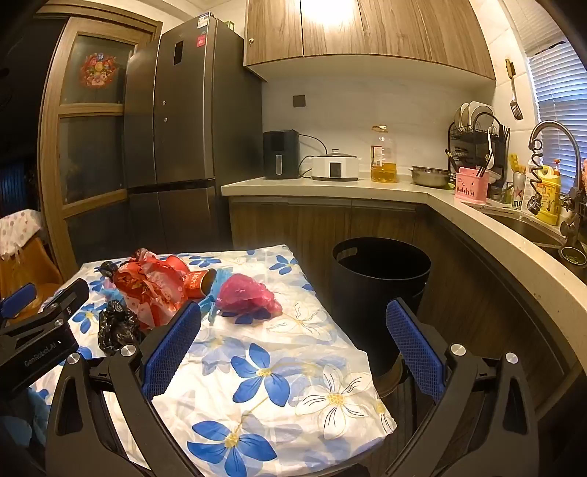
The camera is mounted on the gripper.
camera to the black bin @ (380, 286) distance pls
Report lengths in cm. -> about 36.7 cm
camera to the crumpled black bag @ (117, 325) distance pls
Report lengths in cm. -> about 25.7 cm
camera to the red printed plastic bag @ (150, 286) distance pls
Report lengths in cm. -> about 31.5 cm
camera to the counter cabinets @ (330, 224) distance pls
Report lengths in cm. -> about 102.1 cm
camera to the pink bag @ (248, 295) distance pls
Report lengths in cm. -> about 36.0 cm
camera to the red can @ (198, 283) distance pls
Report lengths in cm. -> about 38.6 cm
